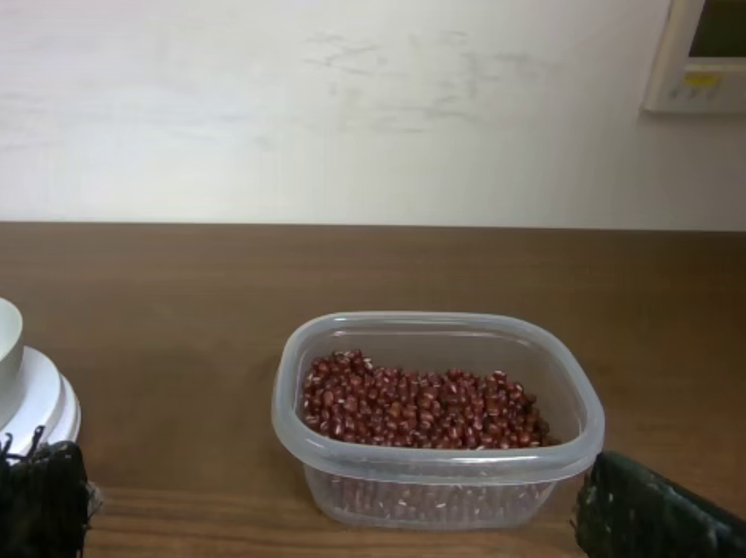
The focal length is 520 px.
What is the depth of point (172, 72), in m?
0.548
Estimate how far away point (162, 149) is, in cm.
58.8
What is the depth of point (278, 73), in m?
0.548
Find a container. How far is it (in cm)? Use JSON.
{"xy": [403, 489], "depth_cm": 24.0}
